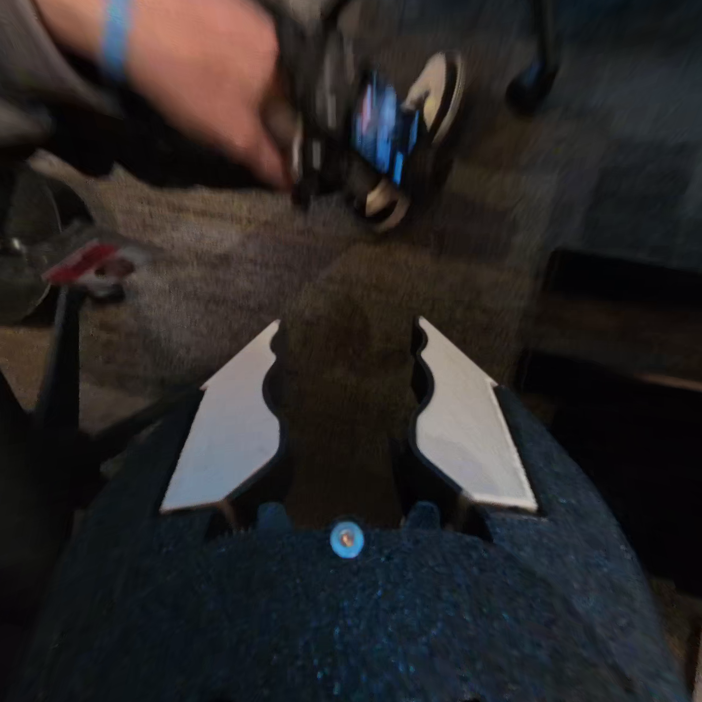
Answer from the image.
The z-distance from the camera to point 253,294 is 0.60m.
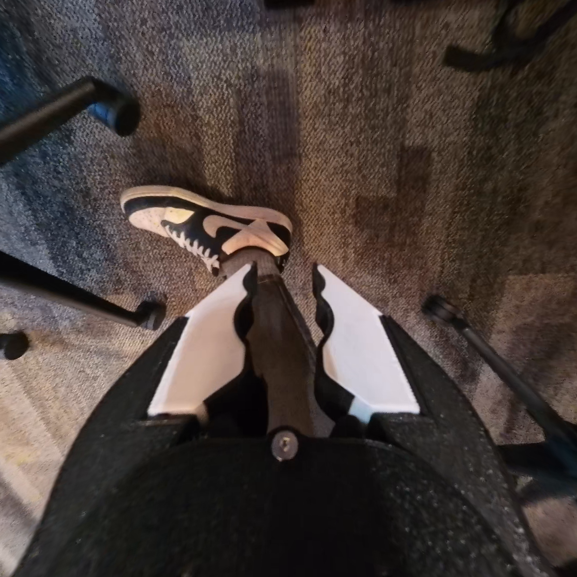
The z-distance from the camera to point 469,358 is 0.59m.
